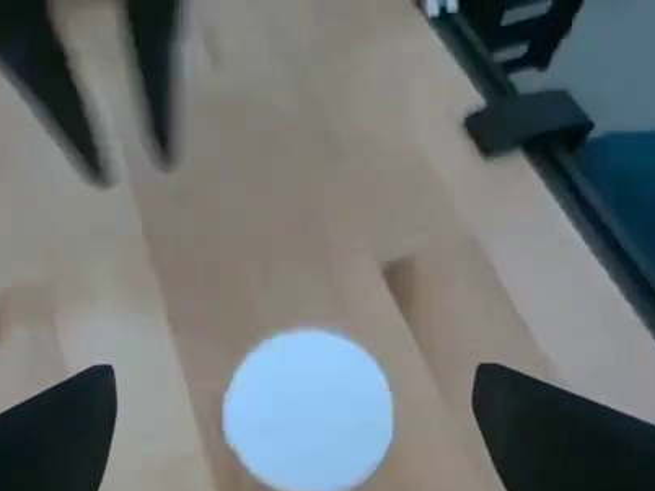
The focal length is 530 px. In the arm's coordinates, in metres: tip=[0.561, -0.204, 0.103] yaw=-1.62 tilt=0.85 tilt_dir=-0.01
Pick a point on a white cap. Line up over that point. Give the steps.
White cap: pixel (307, 413)
Spot straight below the gripper: (295, 429)
Gap right in the image ≈ 0.003 m
Gap up in the image ≈ 0.004 m
Image right, in the arm's axes = (cos(yaw), sin(yaw)) = (cos(-1.62), sin(-1.62)) = (-0.049, -0.999)
Image up, in the arm's axes = (-sin(yaw), cos(yaw)) = (0.999, -0.049)
Move = gap right * image right + gap up * image up = 0.003 * (-0.049, -0.999) + 0.004 * (0.999, -0.049) = (0.004, -0.003) m
New position = tip + move = (0.561, -0.204) + (0.004, -0.003) = (0.565, -0.207) m
Length of the move = sqrt(0.004^2 + (-0.003)^2) = 0.005 m
Lined up before moving (within 0.02 m)? 0.005 < 0.02, so yes
